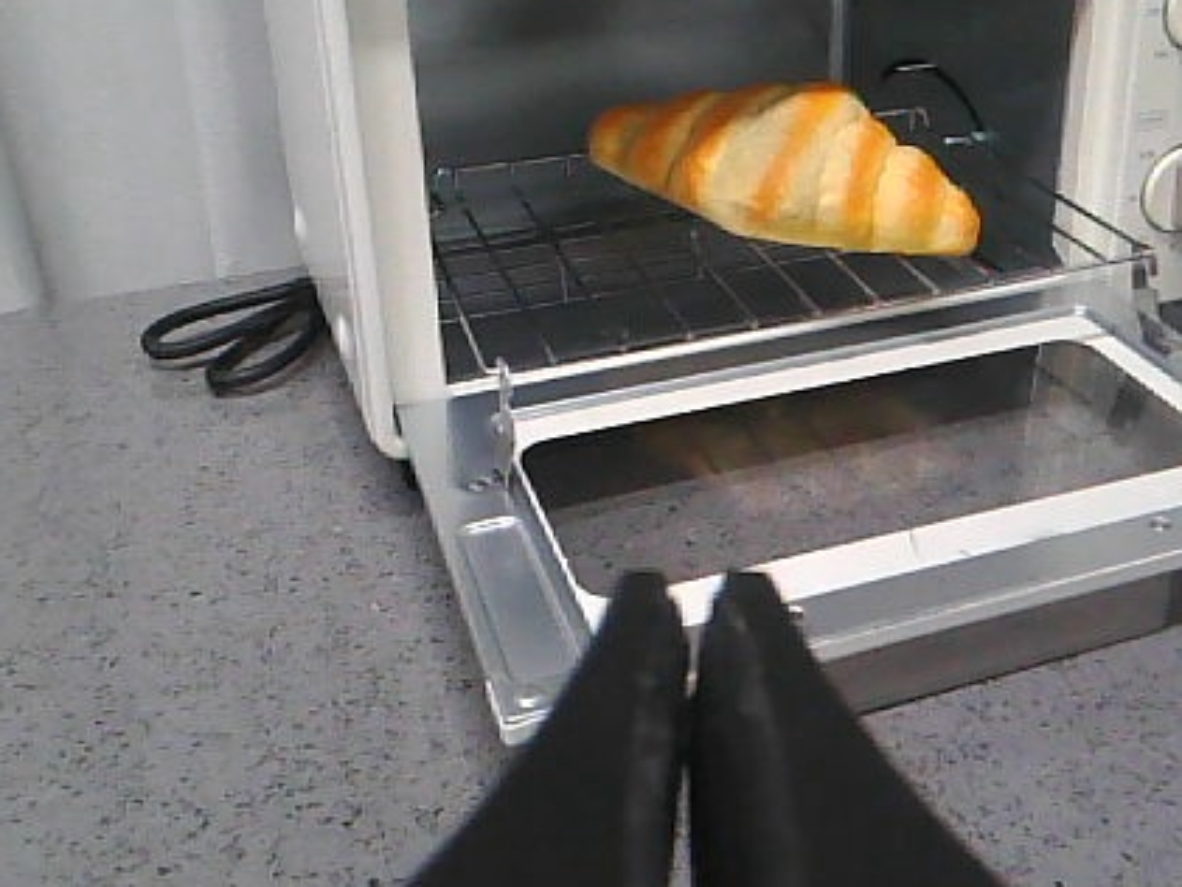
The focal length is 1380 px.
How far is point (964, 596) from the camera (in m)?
0.387
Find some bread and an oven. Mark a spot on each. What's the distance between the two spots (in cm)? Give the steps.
Bread: at (781, 164), depth ≈ 48.5 cm
Oven: at (967, 453), depth ≈ 51.5 cm
Offset across the image ≈ 12.7 cm
Depth offset = 51.5 - 48.5 = 3.0 cm
Distance = √(offset across the image² + depth offset²) = √(12.7² + 3.0²) = 13.0 cm
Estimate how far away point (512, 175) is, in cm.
63.8
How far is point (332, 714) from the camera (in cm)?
39.5
